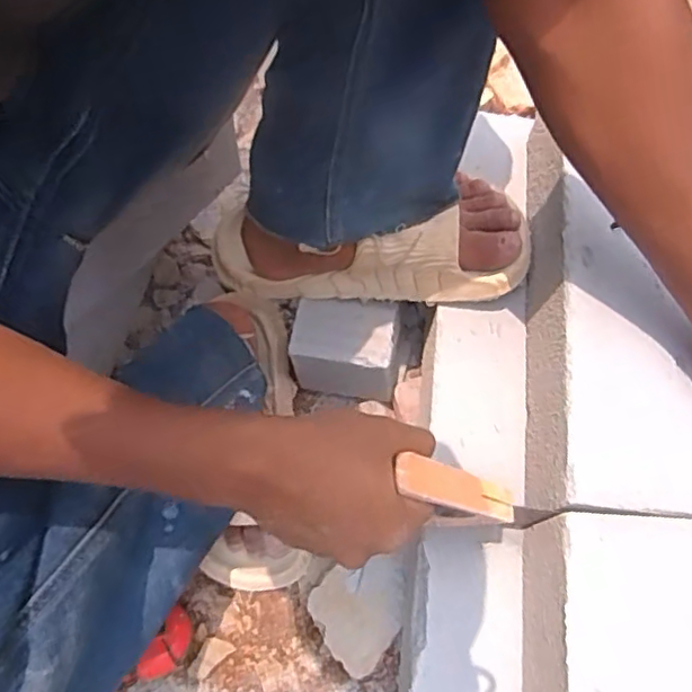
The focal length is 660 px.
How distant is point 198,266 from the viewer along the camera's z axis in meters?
0.775

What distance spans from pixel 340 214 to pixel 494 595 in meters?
0.304

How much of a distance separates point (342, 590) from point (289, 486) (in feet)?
0.928

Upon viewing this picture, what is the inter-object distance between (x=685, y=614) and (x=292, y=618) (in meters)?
0.330

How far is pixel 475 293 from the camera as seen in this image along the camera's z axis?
0.537m

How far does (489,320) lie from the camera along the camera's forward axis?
21.81 inches

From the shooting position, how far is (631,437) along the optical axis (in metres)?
0.423

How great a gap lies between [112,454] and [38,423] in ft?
0.105

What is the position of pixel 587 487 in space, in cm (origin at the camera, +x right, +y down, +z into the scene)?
(15.6, 9.1, 40.8)

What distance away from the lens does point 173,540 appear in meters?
0.478

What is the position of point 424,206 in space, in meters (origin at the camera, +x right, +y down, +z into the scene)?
(0.064, -0.105, 0.510)

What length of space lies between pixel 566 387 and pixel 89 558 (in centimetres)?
31.4

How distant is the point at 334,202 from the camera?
0.493m

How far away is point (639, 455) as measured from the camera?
16.45 inches

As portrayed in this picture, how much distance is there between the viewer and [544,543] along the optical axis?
436mm

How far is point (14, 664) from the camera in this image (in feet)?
1.127

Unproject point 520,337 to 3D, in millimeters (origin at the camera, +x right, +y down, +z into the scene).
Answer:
(151, -5, 552)

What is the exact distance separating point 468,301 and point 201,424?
0.998ft
